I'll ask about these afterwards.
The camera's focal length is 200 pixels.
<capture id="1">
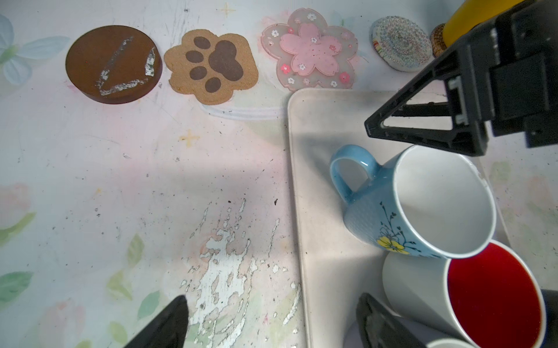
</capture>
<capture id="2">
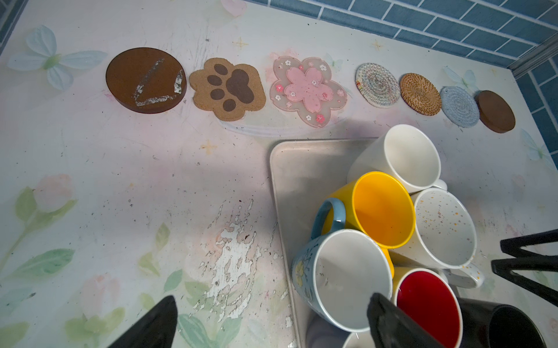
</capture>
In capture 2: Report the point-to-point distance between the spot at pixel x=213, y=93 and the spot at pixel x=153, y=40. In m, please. About 0.133 metres
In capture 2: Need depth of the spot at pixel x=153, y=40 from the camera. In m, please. About 0.327 metres
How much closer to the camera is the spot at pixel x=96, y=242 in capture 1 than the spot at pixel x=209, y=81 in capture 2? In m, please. 0.125 metres
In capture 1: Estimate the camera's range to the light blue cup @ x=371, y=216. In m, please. About 0.173 metres
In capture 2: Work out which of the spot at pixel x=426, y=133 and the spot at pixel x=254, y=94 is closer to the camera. The spot at pixel x=254, y=94
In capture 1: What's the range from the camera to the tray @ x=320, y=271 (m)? About 0.219 metres
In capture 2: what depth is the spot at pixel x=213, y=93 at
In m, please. About 0.321 metres
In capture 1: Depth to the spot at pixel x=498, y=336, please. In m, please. About 0.170 metres
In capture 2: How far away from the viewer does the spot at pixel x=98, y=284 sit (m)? About 0.222 metres
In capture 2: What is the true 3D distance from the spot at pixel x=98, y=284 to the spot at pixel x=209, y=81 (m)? About 0.302 metres
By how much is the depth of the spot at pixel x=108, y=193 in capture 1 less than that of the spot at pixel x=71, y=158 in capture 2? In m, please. 0.035 metres
